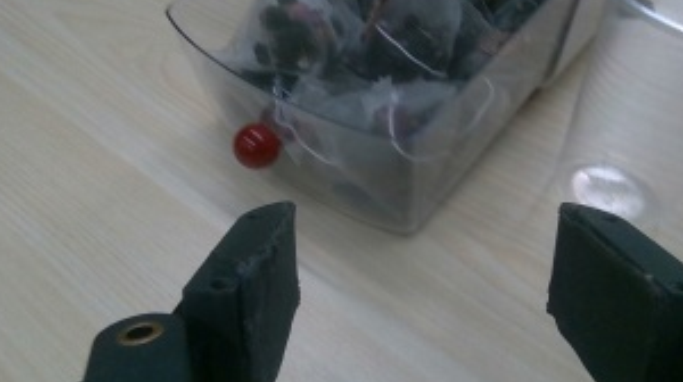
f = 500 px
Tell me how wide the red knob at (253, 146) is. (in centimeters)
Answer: About 1.6 centimeters.
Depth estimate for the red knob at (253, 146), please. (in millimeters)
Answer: The camera is 181 millimeters from the red knob at (253, 146).
